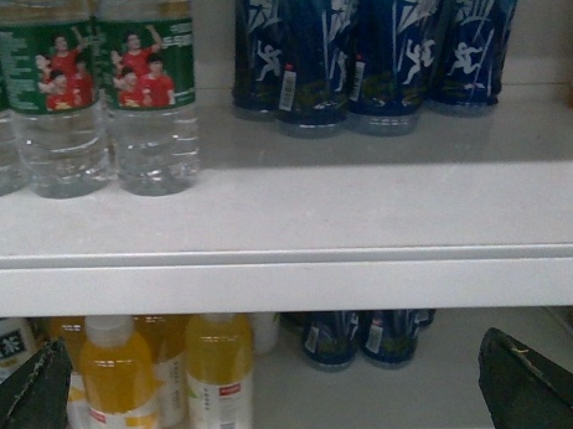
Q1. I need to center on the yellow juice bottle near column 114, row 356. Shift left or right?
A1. left

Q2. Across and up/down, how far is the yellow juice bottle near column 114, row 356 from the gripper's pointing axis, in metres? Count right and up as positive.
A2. [-0.102, -0.223]

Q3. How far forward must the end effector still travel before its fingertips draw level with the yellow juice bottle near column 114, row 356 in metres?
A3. 0.244

